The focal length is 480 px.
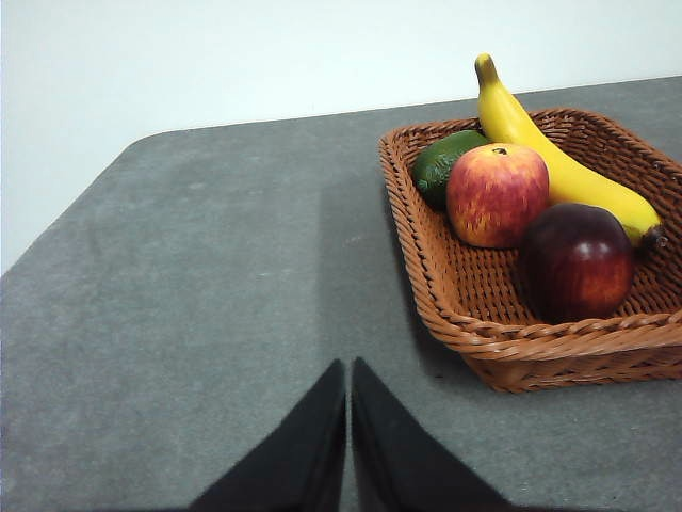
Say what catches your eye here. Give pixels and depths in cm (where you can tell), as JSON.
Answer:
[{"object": "wicker basket", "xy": [448, 288]}, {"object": "red-orange fruit", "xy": [496, 194], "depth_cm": 31.7}, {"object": "green fruit", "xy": [442, 163], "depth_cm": 38.0}, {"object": "yellow banana", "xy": [554, 161], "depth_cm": 36.6}, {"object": "plum", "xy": [575, 261], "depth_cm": 25.1}]

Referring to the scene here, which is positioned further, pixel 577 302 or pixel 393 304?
pixel 393 304

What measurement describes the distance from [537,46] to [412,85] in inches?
6.93

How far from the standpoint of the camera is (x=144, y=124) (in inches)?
27.37

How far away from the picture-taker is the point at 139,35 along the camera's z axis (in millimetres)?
633

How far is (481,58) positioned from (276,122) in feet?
1.255

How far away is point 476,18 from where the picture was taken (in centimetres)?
64.6

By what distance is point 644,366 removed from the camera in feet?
0.781

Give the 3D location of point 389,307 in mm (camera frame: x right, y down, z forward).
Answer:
(27, 34, 327)

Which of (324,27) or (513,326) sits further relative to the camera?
(324,27)

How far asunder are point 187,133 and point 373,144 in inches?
11.25

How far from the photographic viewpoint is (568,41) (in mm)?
667

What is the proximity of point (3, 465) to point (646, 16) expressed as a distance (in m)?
0.829

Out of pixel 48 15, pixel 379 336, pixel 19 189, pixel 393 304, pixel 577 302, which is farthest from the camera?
pixel 19 189

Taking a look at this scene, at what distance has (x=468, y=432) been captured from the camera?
0.789 ft

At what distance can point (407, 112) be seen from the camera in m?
0.686

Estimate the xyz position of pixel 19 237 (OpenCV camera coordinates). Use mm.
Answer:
(-525, -31, 774)

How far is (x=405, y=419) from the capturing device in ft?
0.295
